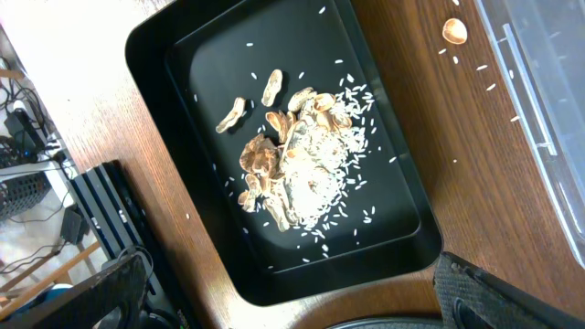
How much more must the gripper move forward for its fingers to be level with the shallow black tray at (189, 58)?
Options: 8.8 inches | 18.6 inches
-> 8.8 inches
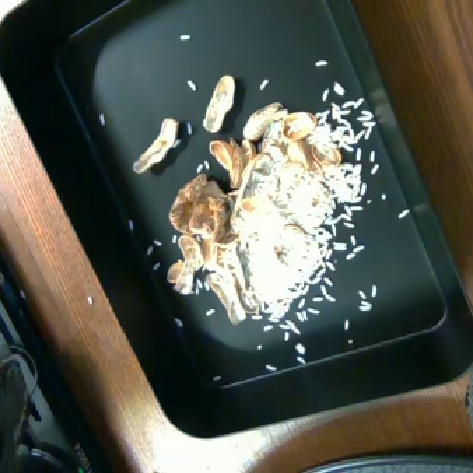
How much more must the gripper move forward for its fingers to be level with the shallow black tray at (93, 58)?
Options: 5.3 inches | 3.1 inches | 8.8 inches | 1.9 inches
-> 8.8 inches
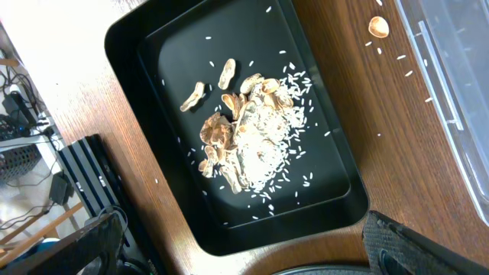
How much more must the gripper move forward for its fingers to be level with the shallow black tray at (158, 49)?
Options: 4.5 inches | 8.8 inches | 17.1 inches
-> 8.8 inches
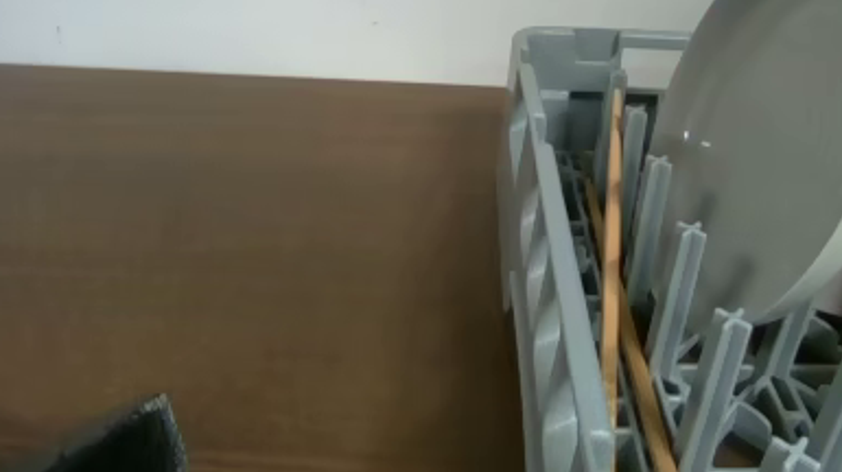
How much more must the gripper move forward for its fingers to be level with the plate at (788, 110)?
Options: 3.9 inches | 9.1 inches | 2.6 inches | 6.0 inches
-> 9.1 inches
